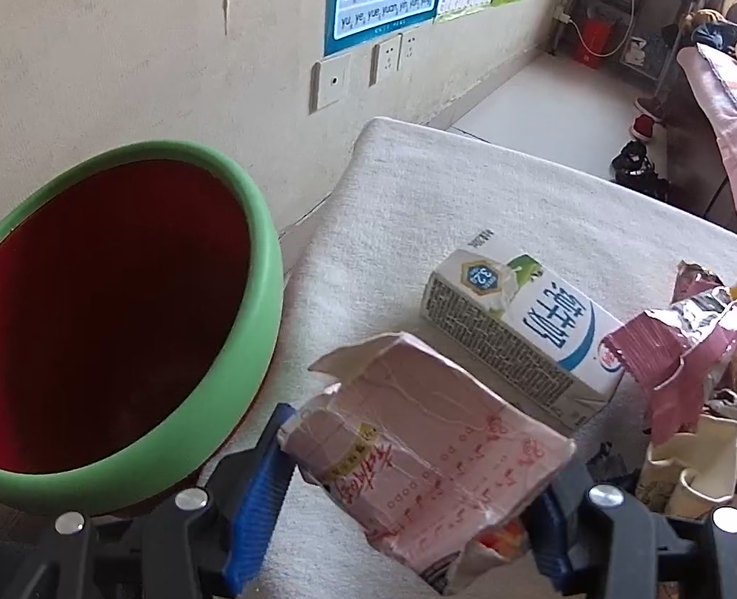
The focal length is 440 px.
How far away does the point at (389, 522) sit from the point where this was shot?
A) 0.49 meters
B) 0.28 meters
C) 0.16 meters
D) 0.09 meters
D)

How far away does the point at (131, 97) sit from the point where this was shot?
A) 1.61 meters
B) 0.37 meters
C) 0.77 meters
B)

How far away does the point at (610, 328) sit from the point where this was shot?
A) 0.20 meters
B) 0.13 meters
A)

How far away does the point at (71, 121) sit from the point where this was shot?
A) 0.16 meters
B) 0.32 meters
B)

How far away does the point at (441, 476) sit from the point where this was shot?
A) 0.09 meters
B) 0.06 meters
A)

